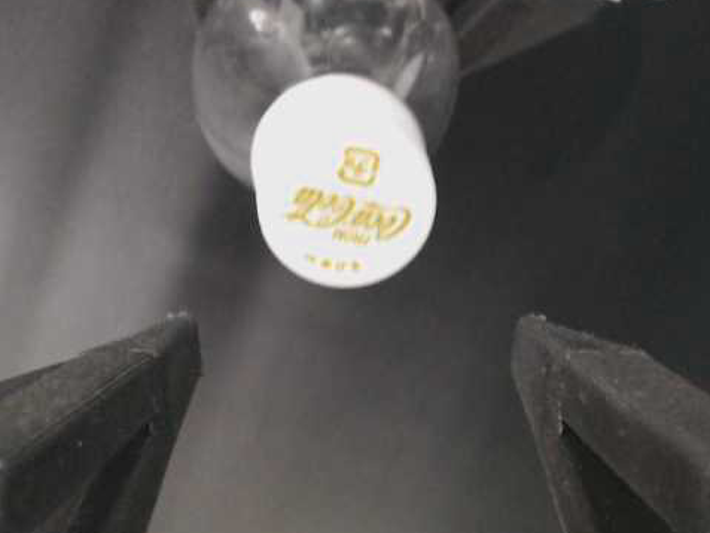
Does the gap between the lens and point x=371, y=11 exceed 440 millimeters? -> no
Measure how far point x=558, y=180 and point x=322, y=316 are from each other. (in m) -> The distance is about 0.095 meters.
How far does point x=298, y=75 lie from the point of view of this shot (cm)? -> I'd say 19.2 centimeters.
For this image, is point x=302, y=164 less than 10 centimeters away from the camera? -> no
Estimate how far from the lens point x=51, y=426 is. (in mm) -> Around 100 millimeters.
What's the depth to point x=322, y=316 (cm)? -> 34.7 centimeters from the camera.
